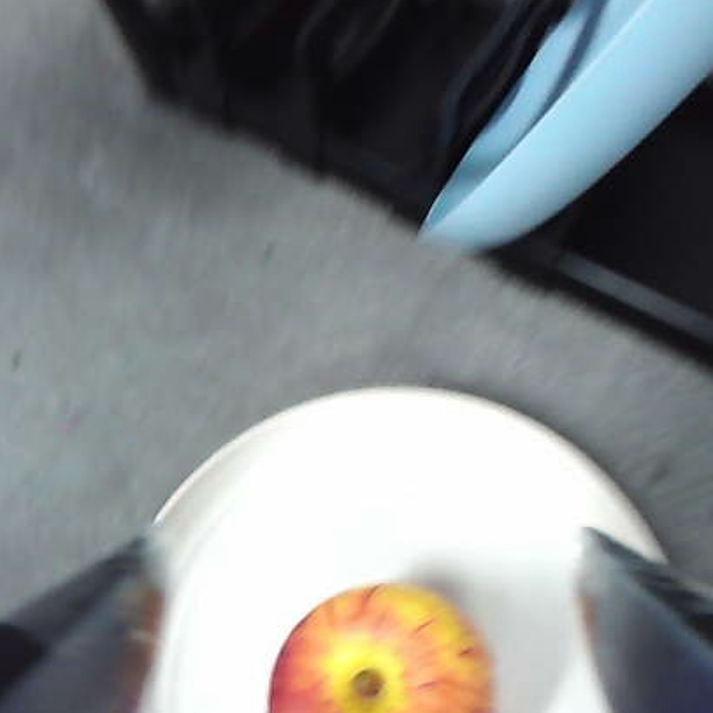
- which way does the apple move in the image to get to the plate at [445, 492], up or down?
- Up
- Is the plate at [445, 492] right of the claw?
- Yep
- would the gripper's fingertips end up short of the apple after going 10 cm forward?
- Nope
